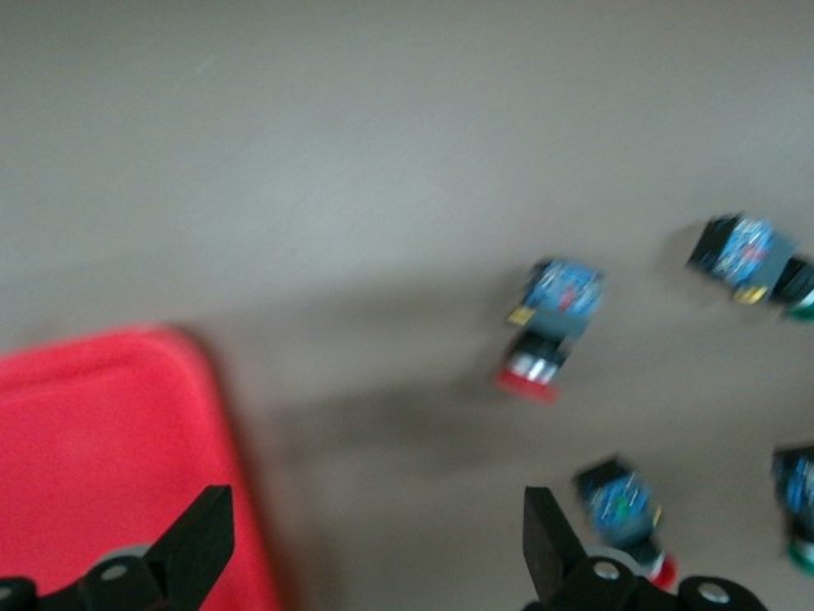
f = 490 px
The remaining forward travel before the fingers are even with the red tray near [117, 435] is 5.2 in.
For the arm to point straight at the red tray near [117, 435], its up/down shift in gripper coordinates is 1.0 in down.
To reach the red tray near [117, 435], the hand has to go left.
